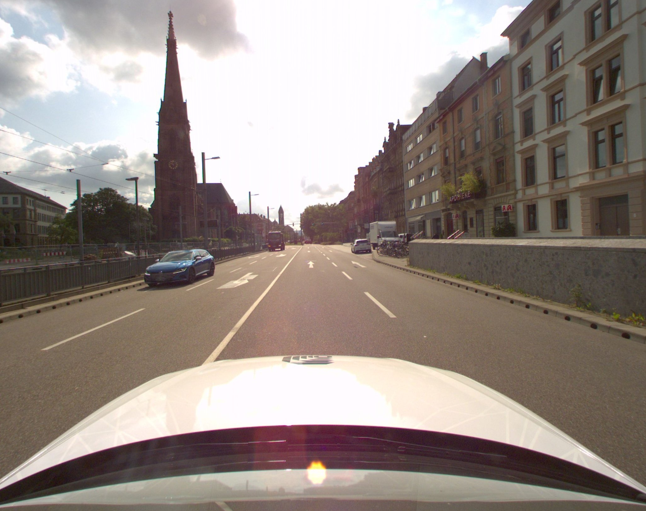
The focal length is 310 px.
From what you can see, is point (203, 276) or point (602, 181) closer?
point (203, 276)

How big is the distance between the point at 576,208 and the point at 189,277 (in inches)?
880

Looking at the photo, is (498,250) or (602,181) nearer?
(498,250)

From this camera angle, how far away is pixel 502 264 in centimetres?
873

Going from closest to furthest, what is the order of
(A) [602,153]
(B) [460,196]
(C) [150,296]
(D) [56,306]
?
1. (D) [56,306]
2. (C) [150,296]
3. (A) [602,153]
4. (B) [460,196]

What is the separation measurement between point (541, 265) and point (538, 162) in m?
19.3

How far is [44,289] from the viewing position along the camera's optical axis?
341 inches

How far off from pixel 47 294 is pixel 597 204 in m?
27.0

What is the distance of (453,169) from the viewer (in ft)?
112

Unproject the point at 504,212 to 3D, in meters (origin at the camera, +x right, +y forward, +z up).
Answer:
(14.79, 26.08, 3.54)

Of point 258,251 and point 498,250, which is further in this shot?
point 258,251

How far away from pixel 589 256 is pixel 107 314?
1059 centimetres

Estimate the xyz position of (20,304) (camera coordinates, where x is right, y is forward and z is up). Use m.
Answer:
(-8.32, 7.90, -1.32)

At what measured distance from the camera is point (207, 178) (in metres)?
24.9

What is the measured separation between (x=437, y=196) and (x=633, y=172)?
2291 cm

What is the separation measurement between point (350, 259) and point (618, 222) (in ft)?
50.7

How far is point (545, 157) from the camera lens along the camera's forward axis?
2186 centimetres

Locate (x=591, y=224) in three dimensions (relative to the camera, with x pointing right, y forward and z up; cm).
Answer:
(1564, 1903, 182)

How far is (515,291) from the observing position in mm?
8216

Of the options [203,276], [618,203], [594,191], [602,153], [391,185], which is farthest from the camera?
[391,185]

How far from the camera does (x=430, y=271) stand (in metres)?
13.6

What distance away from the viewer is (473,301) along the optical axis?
784cm

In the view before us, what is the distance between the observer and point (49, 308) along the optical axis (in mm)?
8187
